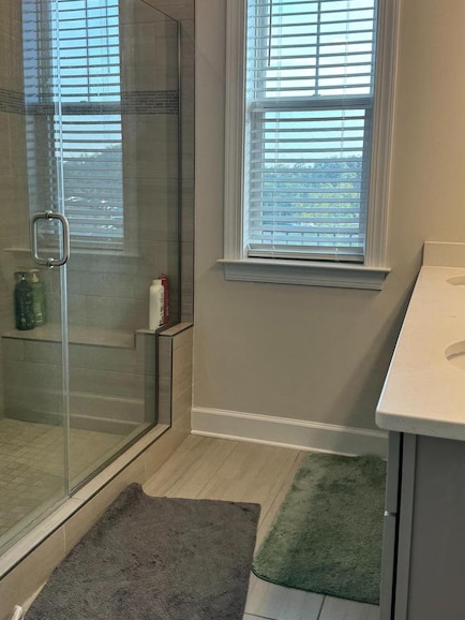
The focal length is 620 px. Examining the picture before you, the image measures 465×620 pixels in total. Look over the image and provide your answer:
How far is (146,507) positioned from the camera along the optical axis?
7.65 feet

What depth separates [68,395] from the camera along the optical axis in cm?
241

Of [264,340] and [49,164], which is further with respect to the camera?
[264,340]

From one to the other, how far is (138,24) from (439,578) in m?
2.32

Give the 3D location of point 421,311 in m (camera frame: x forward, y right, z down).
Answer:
(1.69, 0.52, 0.00)

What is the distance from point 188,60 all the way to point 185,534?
1950 mm

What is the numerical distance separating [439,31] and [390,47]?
0.19 m

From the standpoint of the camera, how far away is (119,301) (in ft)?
8.68

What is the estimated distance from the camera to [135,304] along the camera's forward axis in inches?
108

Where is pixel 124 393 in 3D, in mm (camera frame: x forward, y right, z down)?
(2666, -460, 352)

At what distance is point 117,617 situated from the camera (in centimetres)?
178

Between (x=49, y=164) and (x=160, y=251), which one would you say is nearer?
(x=49, y=164)

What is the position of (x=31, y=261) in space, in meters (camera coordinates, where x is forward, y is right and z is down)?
(2.30, -0.75, -0.18)

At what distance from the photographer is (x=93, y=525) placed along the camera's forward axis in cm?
219

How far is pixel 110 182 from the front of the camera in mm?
2498

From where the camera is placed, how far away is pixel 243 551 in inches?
82.5

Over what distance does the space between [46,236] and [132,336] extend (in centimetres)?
64

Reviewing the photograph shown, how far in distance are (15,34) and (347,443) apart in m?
2.13

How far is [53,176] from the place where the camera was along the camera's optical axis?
7.31 ft

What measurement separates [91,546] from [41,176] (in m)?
1.29
